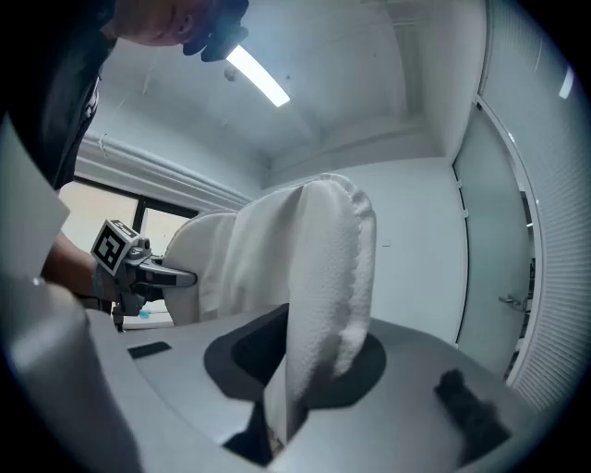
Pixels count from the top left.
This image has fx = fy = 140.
From the camera's viewpoint, the closer of the spot at (255, 175) and the spot at (379, 117) is the spot at (379, 117).
The real-world distance between the spot at (378, 276) and the spot at (243, 147) is approximately 3.27 meters.
From the viewpoint, the spot at (244, 174) is farther than the spot at (378, 276) by approximately 1.18 meters.
The picture puts the spot at (331, 135) at a depth of 2.30 meters.
The camera sees the spot at (311, 149) at a depth of 2.52 meters.
Measured from the camera, the spot at (243, 147) is 2.52 meters away.
